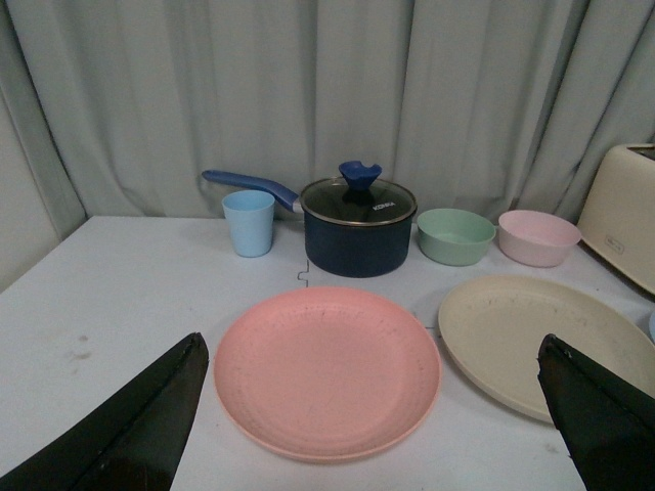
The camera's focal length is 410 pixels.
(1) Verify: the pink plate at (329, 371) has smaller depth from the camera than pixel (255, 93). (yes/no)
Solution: Yes
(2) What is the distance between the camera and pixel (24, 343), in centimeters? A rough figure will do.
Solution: I'd estimate 46 centimeters.
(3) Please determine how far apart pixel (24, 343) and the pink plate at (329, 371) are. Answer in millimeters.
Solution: Just about 350 millimeters.
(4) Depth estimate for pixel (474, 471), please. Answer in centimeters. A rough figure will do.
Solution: Its depth is about 34 centimeters.
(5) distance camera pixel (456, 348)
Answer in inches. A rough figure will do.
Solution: Looks like 18 inches.
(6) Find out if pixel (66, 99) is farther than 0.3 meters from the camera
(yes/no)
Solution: Yes
